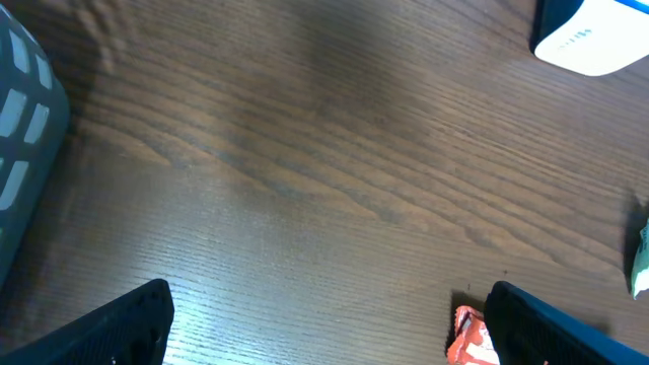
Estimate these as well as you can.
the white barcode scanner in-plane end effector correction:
right by 22.4 cm and up by 5.9 cm
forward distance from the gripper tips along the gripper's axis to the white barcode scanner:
23.3 cm
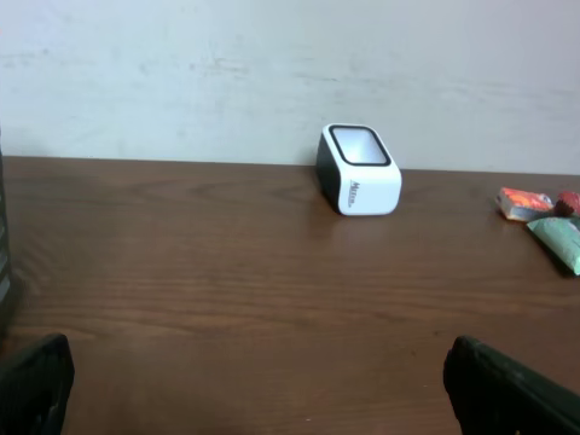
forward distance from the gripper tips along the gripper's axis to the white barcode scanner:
40.6 cm
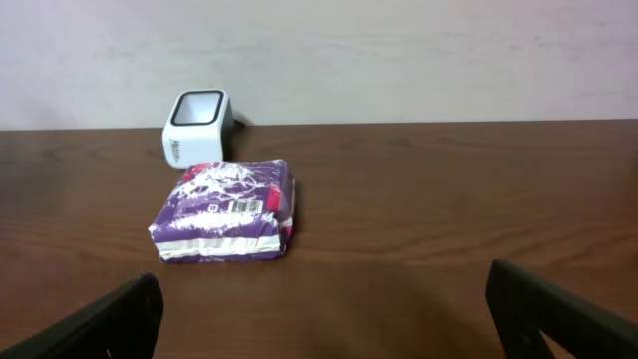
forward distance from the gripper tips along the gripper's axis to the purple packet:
18.3 cm
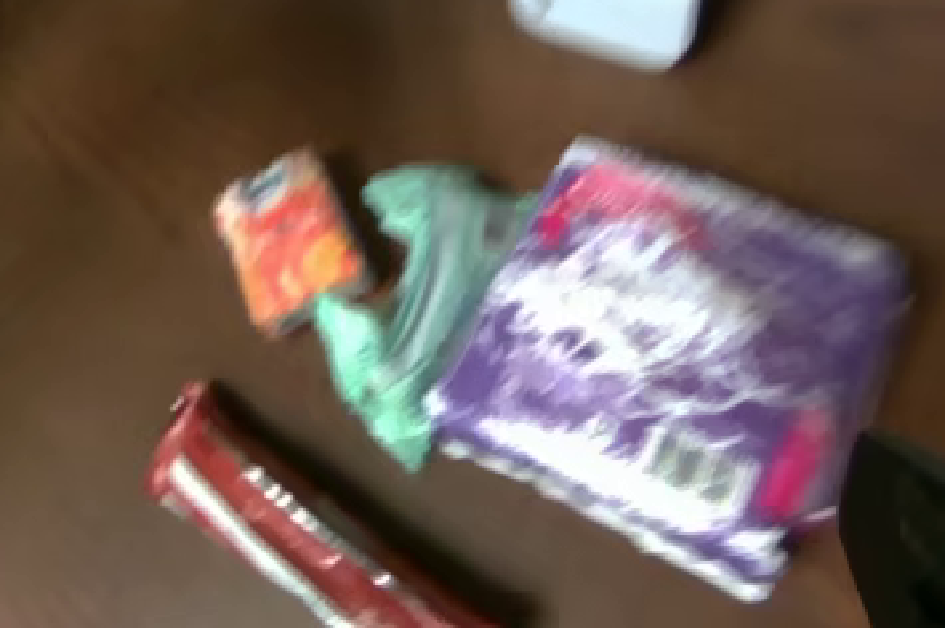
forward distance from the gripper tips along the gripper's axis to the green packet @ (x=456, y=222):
24.5 cm
